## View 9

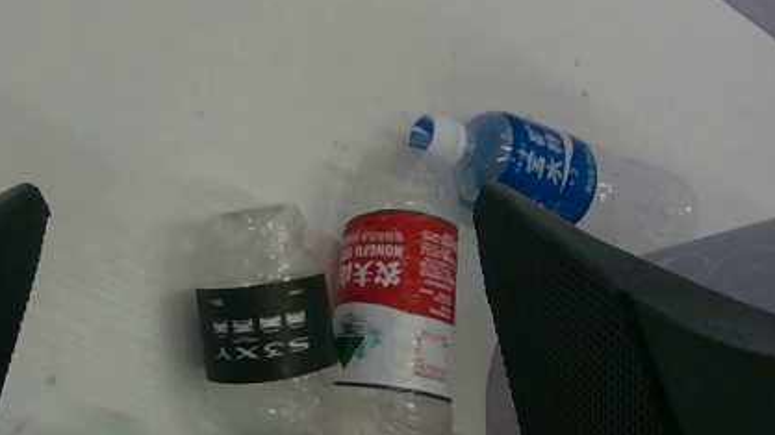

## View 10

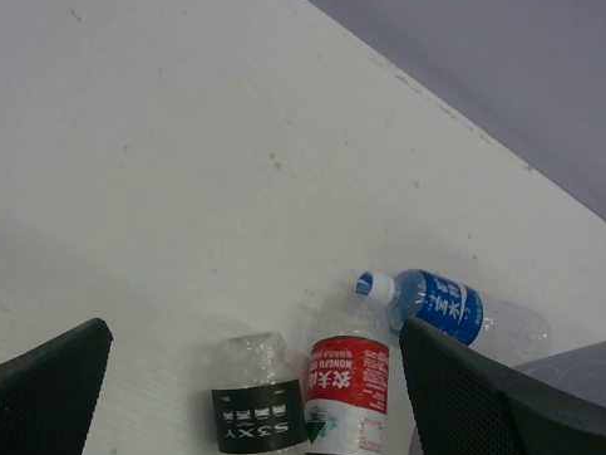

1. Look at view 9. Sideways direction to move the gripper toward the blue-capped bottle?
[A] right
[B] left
[A] right
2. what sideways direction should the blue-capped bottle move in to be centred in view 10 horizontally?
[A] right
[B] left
[B] left
